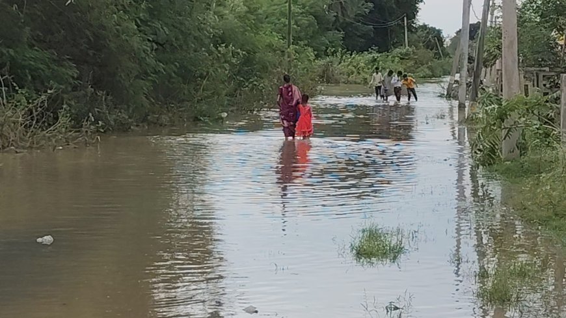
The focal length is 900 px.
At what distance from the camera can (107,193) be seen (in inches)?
487

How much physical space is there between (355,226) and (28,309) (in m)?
4.28

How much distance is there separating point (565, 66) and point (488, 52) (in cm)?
1394

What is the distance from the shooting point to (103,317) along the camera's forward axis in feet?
21.3

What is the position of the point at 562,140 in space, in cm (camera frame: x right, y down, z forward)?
(344, -23, 1107)

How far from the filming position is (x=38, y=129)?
18.3 m

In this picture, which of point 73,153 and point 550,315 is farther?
point 73,153

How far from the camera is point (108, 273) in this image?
783 cm

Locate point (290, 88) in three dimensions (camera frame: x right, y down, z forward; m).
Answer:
(0.17, -1.64, 20.97)

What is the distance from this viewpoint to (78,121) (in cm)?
2066

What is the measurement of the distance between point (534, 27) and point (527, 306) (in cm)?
1673

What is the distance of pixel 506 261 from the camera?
8.23 meters

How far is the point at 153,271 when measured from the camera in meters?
7.91

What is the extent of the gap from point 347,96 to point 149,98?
72.3 ft

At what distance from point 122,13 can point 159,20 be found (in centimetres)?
247

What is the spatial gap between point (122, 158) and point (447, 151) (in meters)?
6.53

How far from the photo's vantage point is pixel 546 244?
8945 mm

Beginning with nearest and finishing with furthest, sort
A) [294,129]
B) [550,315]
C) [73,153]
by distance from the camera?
[550,315] < [73,153] < [294,129]

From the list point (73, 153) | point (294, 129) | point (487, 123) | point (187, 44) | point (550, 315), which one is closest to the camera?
point (550, 315)

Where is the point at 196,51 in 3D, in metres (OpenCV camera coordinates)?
(-2.53, -3.15, 26.41)

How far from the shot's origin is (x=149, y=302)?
6895 millimetres

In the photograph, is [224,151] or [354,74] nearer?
[224,151]

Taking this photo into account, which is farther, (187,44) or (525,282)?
(187,44)
